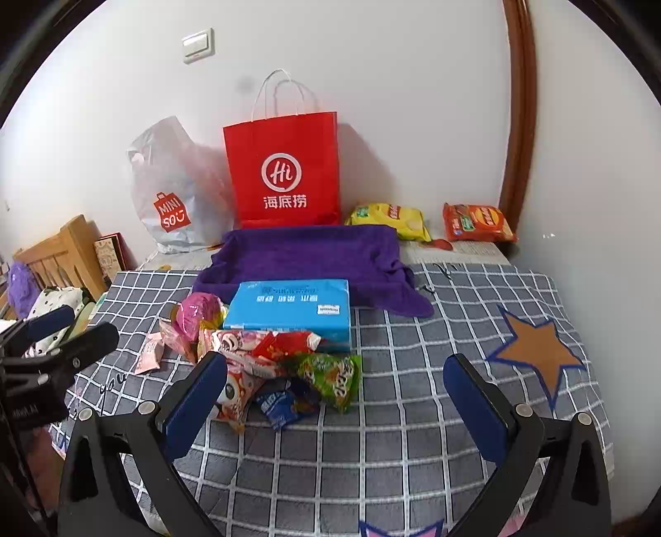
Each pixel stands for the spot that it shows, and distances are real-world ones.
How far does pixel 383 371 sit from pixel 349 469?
0.416 ft

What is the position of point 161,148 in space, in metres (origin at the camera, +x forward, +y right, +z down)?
(0.371, -0.348, -0.262)

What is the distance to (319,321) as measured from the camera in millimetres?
286

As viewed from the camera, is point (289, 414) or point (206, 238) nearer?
point (289, 414)

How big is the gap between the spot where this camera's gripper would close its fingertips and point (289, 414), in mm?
148

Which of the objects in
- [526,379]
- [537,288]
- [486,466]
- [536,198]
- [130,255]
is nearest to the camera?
[486,466]

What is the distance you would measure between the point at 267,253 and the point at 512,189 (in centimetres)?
64.9

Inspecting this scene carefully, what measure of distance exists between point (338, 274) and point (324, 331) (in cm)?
16.8

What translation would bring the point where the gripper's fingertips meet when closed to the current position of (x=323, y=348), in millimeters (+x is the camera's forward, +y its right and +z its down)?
(182, -16, 49)

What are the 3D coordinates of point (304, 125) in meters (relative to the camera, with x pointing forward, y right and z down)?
(0.412, -0.058, -0.288)

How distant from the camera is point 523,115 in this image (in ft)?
1.33

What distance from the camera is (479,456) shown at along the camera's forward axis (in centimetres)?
18.4

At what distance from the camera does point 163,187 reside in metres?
0.43

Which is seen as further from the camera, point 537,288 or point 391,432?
point 537,288

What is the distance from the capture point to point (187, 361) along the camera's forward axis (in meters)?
0.30

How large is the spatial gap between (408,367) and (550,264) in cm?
47.7

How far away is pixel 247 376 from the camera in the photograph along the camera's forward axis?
0.25 meters

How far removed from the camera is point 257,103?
0.47 metres

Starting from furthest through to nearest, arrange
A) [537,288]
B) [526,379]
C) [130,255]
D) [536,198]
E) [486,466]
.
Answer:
[130,255], [536,198], [537,288], [526,379], [486,466]

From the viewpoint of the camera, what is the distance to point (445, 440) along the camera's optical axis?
20.7cm

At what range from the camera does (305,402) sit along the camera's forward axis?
24.8 cm

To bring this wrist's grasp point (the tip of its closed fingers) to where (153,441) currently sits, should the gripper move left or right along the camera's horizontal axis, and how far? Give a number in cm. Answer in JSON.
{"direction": "left", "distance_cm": 5.2}

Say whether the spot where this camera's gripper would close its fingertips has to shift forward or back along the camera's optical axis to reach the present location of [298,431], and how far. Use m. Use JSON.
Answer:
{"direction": "forward", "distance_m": 0.095}

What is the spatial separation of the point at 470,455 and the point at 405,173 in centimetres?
58.8

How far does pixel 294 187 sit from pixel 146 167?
0.33 m

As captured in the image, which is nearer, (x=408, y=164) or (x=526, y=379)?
(x=526, y=379)

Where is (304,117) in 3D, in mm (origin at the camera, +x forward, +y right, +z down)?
(402, -58, -301)
